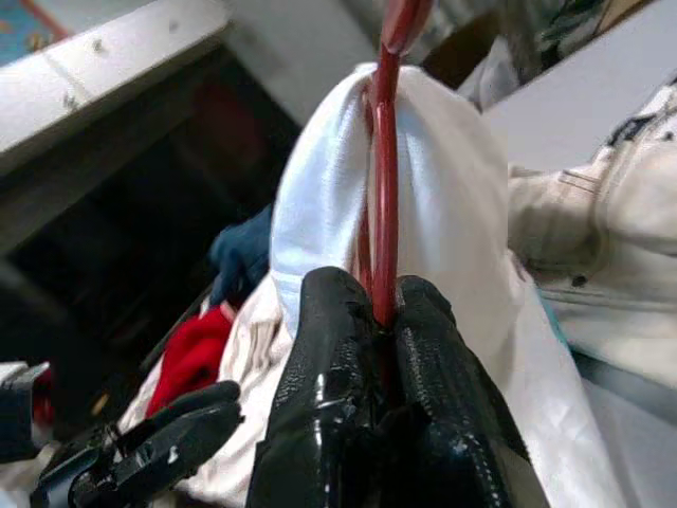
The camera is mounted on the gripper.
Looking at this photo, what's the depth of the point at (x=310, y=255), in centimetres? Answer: 13.9 cm
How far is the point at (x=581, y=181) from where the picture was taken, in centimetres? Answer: 27.9 cm
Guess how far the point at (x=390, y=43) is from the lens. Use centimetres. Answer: 8.6 cm
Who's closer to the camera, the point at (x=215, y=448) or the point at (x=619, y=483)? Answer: The point at (x=619, y=483)
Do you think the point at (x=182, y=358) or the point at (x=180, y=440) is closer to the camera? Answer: The point at (x=180, y=440)
